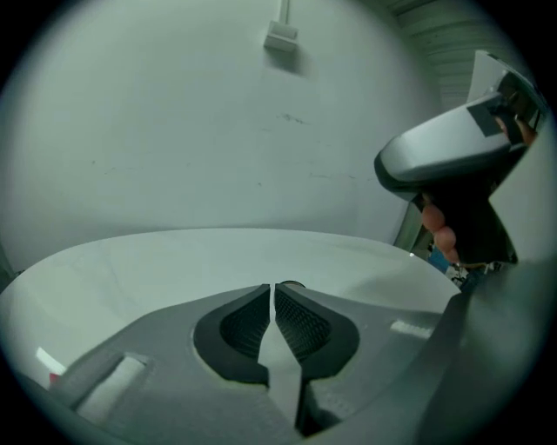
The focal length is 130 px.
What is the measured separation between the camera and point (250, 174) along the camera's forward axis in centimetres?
33.4

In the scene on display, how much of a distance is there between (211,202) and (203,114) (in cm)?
22.8

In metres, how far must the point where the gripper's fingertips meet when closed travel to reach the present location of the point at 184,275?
0.19

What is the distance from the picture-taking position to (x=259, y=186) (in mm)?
354

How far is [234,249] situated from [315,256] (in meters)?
0.18

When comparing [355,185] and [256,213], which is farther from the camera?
[355,185]

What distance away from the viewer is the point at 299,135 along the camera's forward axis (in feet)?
1.10

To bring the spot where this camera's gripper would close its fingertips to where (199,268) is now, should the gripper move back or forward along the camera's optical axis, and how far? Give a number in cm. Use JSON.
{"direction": "forward", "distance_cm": 9.9}

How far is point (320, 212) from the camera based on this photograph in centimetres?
45.8

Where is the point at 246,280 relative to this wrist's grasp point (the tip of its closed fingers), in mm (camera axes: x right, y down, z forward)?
(-59, 44, 92)

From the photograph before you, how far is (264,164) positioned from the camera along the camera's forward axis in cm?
33.6

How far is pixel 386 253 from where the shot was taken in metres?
0.32

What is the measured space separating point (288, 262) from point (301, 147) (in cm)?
31.9

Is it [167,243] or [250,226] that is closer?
[167,243]

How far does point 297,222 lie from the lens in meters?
0.44

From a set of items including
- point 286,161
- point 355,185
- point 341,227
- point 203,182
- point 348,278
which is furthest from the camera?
point 341,227

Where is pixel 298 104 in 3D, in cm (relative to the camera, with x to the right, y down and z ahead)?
(5.8, -33.3, 29.9)

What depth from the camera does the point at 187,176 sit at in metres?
0.28

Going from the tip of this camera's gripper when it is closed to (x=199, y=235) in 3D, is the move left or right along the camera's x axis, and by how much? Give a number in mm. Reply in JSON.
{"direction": "left", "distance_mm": 207}

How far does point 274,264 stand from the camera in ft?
0.81

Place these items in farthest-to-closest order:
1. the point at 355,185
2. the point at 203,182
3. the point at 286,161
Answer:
the point at 355,185 → the point at 286,161 → the point at 203,182

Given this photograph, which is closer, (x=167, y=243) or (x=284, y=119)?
(x=167, y=243)

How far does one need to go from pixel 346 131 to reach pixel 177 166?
0.53 m

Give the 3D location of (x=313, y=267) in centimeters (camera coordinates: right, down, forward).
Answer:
(7.2, 9.3, 24.9)

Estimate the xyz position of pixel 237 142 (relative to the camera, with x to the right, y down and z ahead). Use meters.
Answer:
(-0.102, -0.199, 0.293)

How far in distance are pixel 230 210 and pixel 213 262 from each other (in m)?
0.16

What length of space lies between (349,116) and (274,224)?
466 mm
